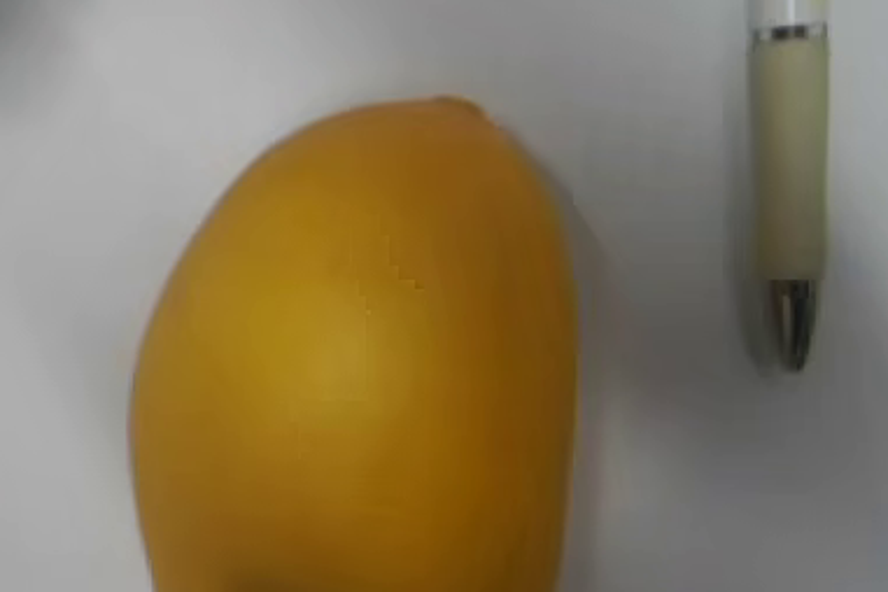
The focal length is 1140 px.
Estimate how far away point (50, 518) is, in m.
0.21
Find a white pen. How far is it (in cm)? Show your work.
Position in the image: (788, 210)
Opposite edges: (754, 138), (826, 137)
Size in pixels = √((826 - 754)² + (138 - 137)²) = 72 px
Real size ≈ 1.2 cm
Distance from the camera = focal length · real size / size in pixels = 1140 · 1.2 / 72 = 19.0 cm
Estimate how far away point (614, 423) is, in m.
0.21
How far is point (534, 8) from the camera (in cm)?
19.2
